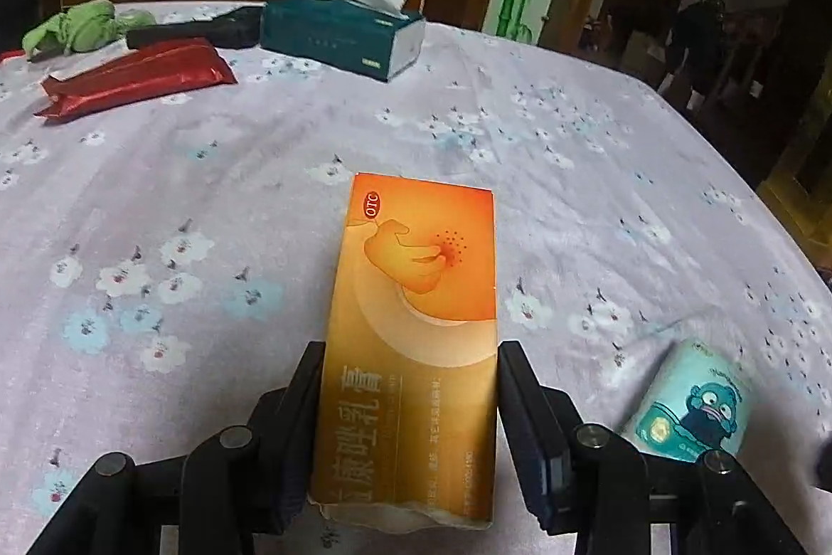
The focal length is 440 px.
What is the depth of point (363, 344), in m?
0.108
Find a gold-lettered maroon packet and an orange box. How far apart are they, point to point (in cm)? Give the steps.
Gold-lettered maroon packet: pixel (162, 69), depth: about 30.2 cm
Orange box: pixel (407, 400), depth: about 10.2 cm
Gap across the image: about 27.7 cm
Depth gap = 30.2 - 10.2 = 20.0 cm
Distance = sqrt(gap across the image^2 + depth gap^2) = sqrt(27.7^2 + 20.0^2) = 34.2 cm
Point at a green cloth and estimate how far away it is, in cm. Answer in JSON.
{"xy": [83, 27], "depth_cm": 32.8}
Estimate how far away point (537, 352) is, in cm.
19.1
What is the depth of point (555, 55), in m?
0.588
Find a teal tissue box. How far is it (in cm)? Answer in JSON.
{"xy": [352, 37], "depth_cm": 36.3}
